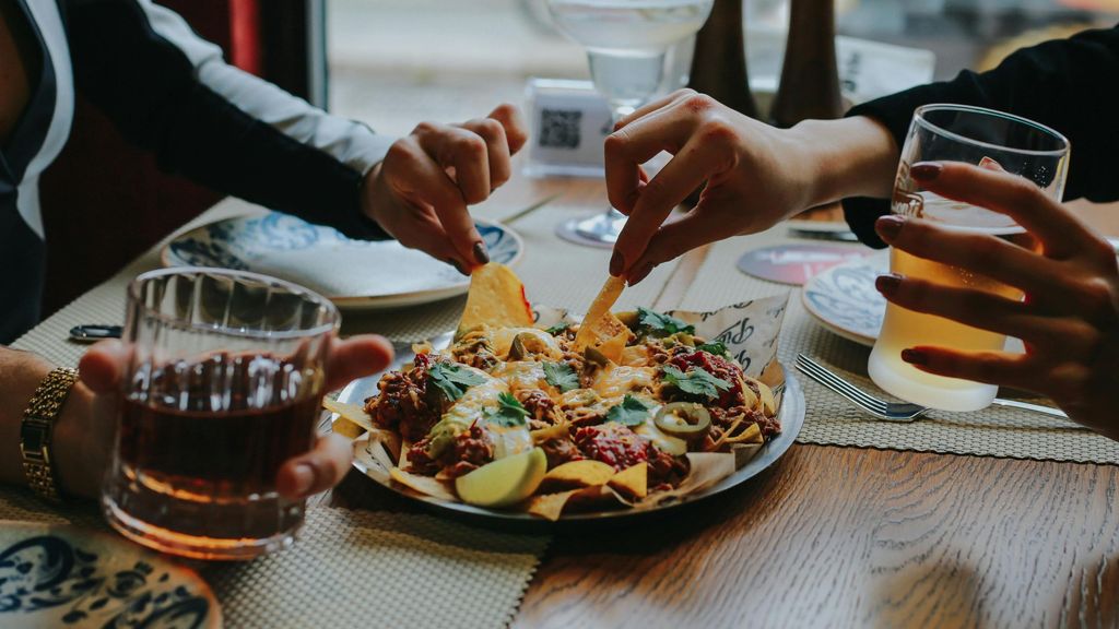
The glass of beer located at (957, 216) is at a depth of 37 inches.
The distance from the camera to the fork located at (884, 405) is 38 inches.
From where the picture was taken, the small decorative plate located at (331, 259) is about 48 inches away.
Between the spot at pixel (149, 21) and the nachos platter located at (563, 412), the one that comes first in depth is the nachos platter located at (563, 412).
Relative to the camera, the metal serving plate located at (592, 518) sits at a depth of 31 inches.
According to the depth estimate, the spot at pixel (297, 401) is 29 inches from the camera.
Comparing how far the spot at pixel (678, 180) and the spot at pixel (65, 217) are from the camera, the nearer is the spot at pixel (678, 180).
